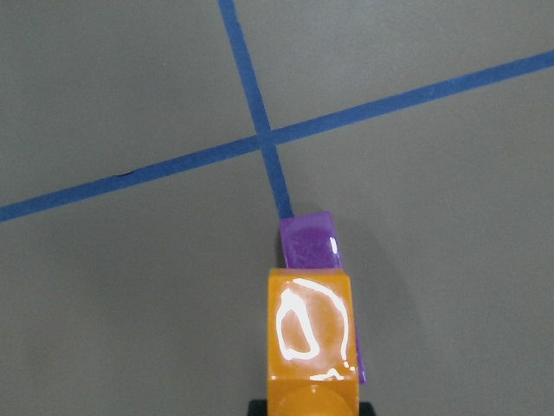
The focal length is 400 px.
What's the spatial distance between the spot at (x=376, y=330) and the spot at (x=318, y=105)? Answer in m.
It comes to 0.146 m.
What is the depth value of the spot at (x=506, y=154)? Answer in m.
0.248 m.
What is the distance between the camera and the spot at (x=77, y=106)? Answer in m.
Somewhere near 0.268 m.
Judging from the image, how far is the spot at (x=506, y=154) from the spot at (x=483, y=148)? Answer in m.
Around 0.015 m, point to point.
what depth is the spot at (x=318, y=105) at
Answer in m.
The depth is 0.257 m.
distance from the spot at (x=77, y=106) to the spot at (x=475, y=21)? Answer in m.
Looks like 0.265 m.
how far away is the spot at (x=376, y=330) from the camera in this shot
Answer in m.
The camera is 0.247 m from the spot at (x=376, y=330).
